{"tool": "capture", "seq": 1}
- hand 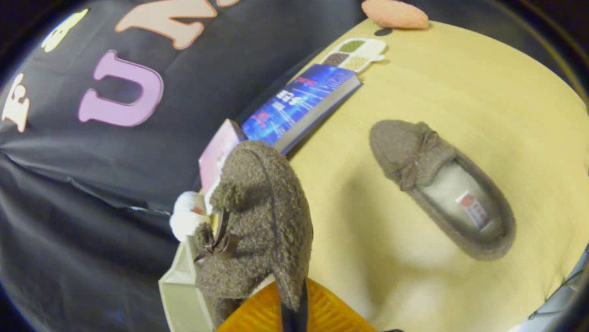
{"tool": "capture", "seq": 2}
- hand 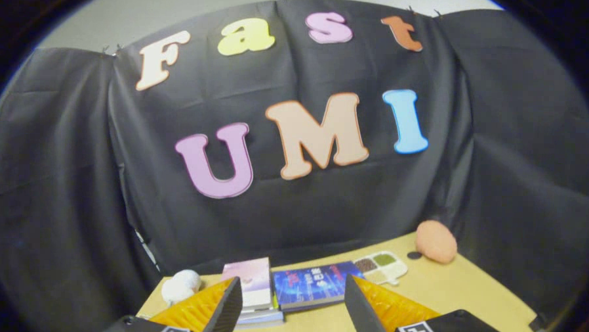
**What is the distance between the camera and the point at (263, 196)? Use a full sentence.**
The depth of the point at (263, 196) is 821 millimetres.

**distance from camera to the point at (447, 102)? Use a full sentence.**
From where the picture was taken, the point at (447, 102) is about 825 millimetres away.

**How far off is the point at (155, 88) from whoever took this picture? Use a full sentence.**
The depth of the point at (155, 88) is 758 millimetres.

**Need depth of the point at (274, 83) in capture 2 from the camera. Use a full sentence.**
From the lens, the point at (274, 83) in capture 2 is about 795 millimetres away.

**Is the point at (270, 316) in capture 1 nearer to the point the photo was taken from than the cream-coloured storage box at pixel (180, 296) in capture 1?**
Yes.

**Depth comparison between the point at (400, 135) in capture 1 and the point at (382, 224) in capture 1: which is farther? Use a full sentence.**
Comparing the point at (382, 224) in capture 1 and the point at (400, 135) in capture 1, the more distant object is the point at (382, 224) in capture 1.

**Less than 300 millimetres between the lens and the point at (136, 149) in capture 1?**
No.

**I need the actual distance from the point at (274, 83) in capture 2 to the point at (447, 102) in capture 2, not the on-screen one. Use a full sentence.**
From the point at (274, 83) in capture 2 to the point at (447, 102) in capture 2 it is 813 millimetres.

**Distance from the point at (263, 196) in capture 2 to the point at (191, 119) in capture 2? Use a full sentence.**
The distance from the point at (191, 119) in capture 2 to the point at (263, 196) in capture 2 is 462 millimetres.

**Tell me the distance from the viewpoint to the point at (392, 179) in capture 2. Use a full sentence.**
From the lens, the point at (392, 179) in capture 2 is about 845 millimetres away.

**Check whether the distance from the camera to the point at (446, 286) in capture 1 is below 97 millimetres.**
No.

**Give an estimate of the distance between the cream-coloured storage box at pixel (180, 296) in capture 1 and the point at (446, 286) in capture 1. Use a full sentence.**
Taking depth into account, the cream-coloured storage box at pixel (180, 296) in capture 1 and the point at (446, 286) in capture 1 are 466 millimetres apart.

